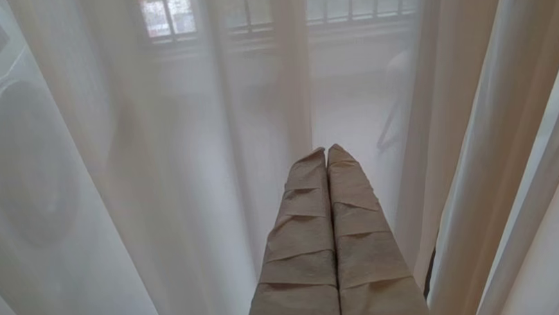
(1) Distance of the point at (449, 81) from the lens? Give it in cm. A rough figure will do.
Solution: 42
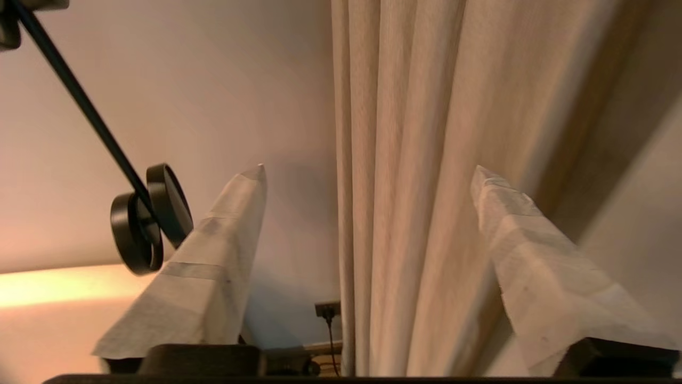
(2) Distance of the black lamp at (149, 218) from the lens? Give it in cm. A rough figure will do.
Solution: 53
